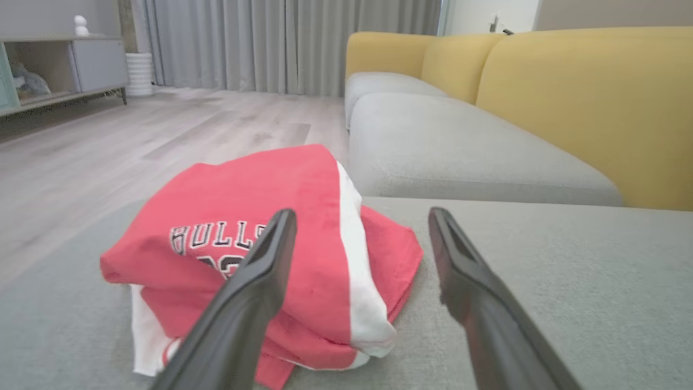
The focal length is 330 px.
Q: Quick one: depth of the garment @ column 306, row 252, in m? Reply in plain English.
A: The garment @ column 306, row 252 lies at roughly 0.205 m from the camera.
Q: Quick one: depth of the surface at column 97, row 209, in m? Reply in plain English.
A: The surface at column 97, row 209 lies at roughly 1.111 m from the camera.
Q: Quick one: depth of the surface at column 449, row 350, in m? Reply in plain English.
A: The surface at column 449, row 350 lies at roughly 0.220 m from the camera.
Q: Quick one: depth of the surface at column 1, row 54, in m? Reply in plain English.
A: The surface at column 1, row 54 lies at roughly 1.533 m from the camera.
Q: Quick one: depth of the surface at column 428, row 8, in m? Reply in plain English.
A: The surface at column 428, row 8 lies at roughly 3.247 m from the camera.
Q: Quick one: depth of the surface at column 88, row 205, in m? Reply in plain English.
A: The surface at column 88, row 205 lies at roughly 1.137 m from the camera.
